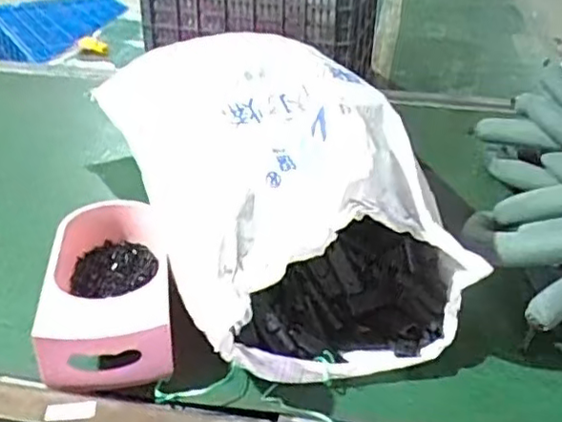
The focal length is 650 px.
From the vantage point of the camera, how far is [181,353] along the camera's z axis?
0.79 meters

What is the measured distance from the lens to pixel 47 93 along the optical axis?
1.52 m

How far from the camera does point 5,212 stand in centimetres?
115.3

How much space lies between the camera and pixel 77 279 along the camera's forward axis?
882 mm

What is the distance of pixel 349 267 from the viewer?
84.1cm

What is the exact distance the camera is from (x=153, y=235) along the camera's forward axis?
96.8 centimetres

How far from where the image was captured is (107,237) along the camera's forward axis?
95.6cm

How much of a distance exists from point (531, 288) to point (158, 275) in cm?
49.5

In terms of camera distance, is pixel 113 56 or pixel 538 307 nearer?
pixel 538 307

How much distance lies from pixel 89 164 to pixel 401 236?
28.33 inches

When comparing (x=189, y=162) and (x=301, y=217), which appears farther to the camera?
(x=189, y=162)

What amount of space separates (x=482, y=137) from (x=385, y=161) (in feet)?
1.98

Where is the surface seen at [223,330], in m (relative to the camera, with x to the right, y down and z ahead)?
(-0.065, 0.136, 0.738)

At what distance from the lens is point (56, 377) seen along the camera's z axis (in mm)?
722

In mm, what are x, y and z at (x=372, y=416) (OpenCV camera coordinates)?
(100, 224, 710)

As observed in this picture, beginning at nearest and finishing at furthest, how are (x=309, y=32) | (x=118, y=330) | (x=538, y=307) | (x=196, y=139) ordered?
(x=118, y=330) < (x=538, y=307) < (x=196, y=139) < (x=309, y=32)

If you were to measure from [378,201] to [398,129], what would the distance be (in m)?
0.14

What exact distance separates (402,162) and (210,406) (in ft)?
1.25

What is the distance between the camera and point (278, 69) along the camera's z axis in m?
0.94

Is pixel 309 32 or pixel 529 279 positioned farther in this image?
pixel 309 32

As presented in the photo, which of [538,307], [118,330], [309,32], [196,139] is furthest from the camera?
[309,32]

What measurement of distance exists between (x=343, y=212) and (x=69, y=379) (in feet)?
1.18

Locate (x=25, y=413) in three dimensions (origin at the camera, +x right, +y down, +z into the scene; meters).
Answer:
(-0.277, 0.220, 0.704)
